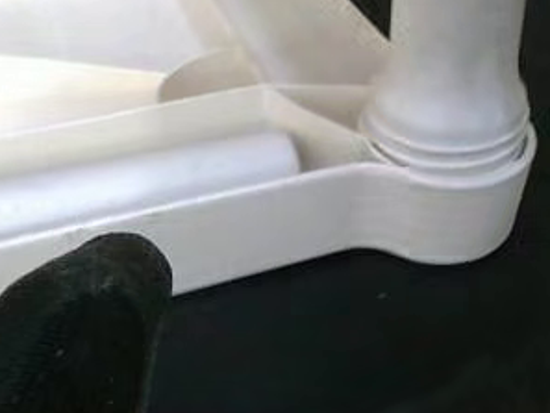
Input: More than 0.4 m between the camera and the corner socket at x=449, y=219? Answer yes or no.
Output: No
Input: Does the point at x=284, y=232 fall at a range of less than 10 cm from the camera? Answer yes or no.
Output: No
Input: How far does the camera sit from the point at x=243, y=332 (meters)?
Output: 0.206 m
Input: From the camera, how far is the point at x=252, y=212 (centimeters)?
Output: 19.9 cm
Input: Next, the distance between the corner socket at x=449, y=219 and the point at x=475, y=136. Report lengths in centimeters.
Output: 2.7 cm
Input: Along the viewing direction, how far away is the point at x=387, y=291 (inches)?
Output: 8.6 in
